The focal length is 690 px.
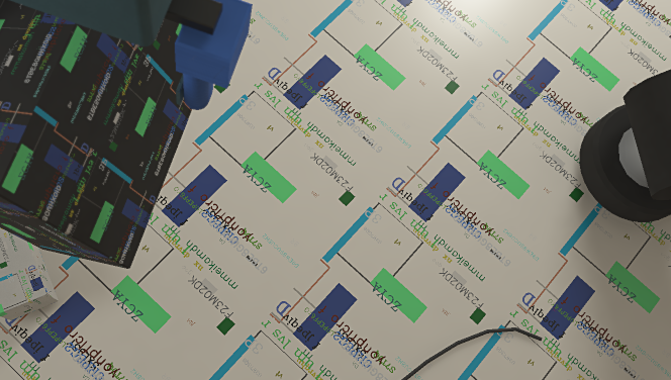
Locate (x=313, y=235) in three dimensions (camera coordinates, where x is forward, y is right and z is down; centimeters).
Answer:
(64.5, -2.0, 4.3)

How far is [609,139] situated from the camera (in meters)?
0.679

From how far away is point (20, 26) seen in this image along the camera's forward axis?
12.21 inches

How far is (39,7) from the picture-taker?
0.243 meters

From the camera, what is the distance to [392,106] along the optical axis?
0.696m

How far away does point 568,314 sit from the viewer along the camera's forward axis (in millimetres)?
658

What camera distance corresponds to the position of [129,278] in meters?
0.609

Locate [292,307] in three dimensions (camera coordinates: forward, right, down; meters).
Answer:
(0.622, -0.039, 0.106)

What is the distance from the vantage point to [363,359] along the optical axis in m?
0.618

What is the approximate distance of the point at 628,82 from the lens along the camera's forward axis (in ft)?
2.439

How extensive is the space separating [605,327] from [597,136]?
18.3cm

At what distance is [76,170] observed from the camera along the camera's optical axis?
0.311 meters

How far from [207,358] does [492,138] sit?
349 mm

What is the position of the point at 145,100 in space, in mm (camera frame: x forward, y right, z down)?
(349, -96, -45)
